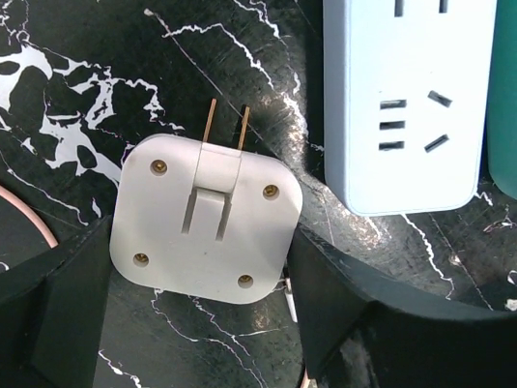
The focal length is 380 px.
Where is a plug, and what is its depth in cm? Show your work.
Pixel: (209, 212)
Opposite edges: (119, 181), (298, 217)
Size in the image = √((298 − 119)² + (217 − 181)²) = 183 px
True size ≈ 6.4 cm
Depth = focal length × true size / size in the image = 380 × 6.4 / 183 = 13.3 cm
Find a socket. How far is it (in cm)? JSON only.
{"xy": [411, 9], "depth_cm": 10.6}
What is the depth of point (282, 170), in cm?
13.0
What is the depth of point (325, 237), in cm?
15.4
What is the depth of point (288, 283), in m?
0.157
